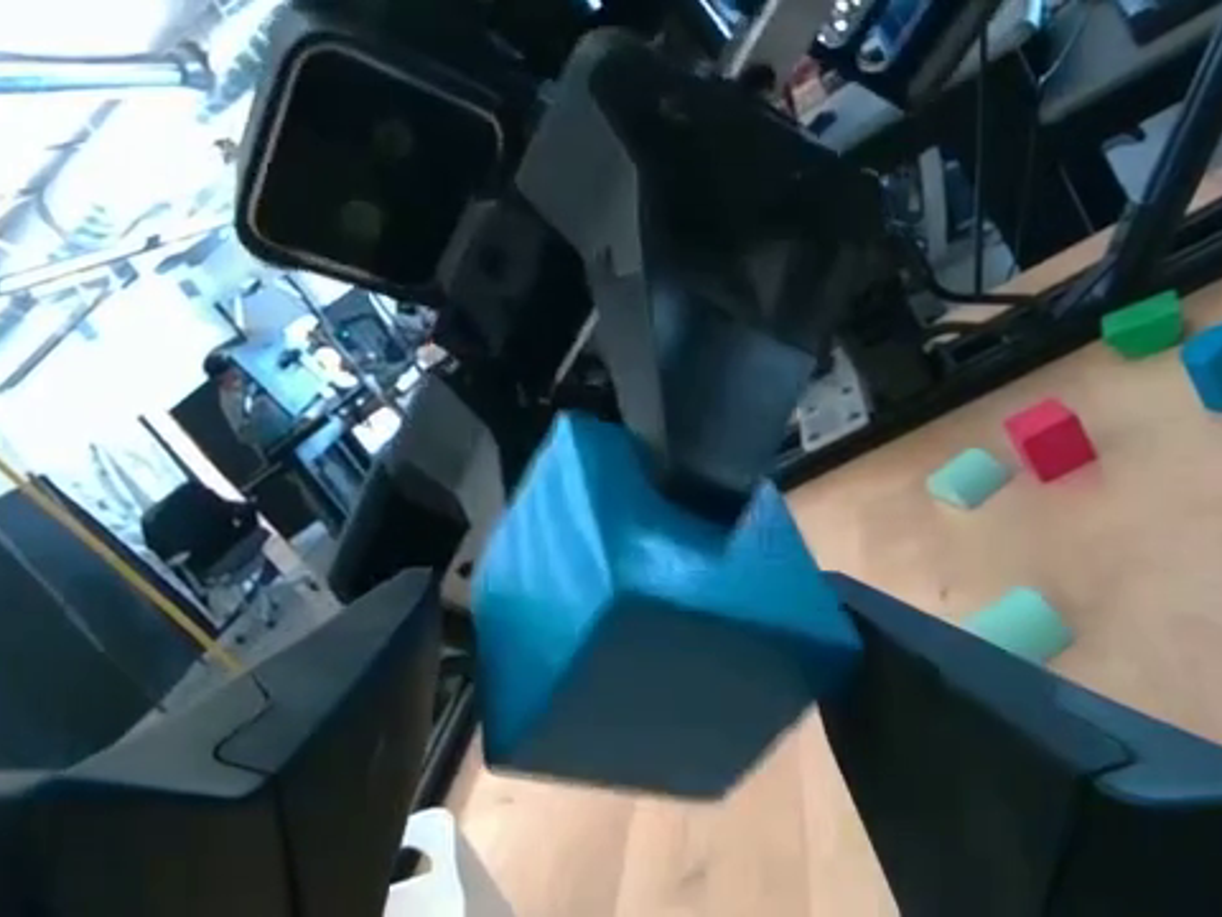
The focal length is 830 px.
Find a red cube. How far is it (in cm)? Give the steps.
Position in the image: (1047, 431)
Opposite edges: (1033, 405), (1066, 471)
Size in the image = sqrt((1066 - 1033)^2 + (471 - 405)^2) = 74 px
Actual size ≈ 3.8 cm
Distance from the camera = focal length * actual size / size in the image = 830 * 3.8 / 74 = 42.6 cm
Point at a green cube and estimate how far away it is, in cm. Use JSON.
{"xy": [1144, 329], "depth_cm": 46.1}
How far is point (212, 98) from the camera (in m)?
4.402
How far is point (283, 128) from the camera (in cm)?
16.0
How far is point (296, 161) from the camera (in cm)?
16.4
